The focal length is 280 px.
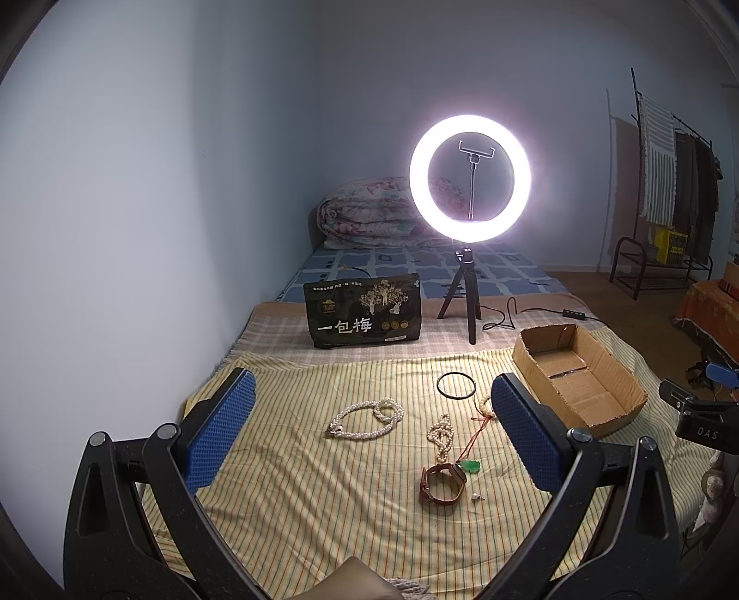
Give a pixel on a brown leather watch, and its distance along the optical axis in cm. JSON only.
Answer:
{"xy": [441, 483], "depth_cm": 30.0}

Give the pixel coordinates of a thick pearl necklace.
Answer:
(365,418)

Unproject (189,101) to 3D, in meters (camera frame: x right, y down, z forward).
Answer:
(-0.351, -0.367, 0.375)

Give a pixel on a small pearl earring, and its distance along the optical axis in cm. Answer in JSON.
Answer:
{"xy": [476, 497], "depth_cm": 26.7}

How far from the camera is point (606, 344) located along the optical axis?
0.494 m

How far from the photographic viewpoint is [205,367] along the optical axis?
49.3 cm

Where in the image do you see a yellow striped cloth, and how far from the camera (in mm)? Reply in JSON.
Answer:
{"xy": [300, 485], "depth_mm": 299}

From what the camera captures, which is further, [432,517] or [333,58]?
[333,58]

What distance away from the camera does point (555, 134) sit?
145.9cm

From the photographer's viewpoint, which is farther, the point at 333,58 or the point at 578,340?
the point at 333,58

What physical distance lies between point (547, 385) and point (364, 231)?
1084 millimetres

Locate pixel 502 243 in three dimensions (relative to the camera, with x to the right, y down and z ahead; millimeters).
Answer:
(728, -266, 1436)

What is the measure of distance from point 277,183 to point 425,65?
1.318 m

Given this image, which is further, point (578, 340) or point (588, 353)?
point (578, 340)

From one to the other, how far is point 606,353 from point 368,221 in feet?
3.644

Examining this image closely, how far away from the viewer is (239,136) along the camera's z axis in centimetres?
60.0

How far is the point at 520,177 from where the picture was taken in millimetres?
495

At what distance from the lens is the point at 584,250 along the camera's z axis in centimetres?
179.6

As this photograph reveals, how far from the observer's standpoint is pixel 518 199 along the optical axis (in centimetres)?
51.6

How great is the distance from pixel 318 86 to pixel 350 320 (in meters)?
1.493

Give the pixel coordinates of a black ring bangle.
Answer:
(456, 384)

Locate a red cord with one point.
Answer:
(472, 440)

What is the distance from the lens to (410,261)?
3.824ft
